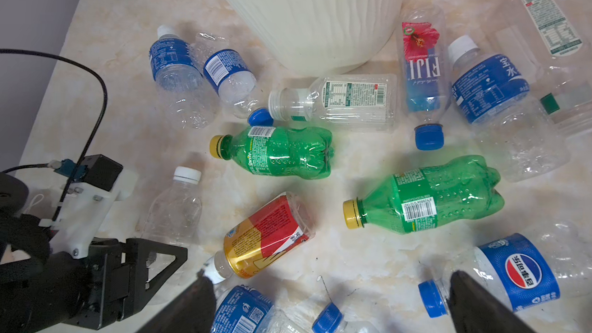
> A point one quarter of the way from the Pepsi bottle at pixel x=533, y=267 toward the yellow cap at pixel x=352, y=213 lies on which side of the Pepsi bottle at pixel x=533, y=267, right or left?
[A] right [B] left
B
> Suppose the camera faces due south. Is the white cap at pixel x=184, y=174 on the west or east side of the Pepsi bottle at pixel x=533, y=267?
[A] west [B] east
B
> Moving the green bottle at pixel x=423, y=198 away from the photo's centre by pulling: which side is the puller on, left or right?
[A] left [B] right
B
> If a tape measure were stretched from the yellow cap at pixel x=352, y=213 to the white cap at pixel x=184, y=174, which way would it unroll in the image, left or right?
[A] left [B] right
A
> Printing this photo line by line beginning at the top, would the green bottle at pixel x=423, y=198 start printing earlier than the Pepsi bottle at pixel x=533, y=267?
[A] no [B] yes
B
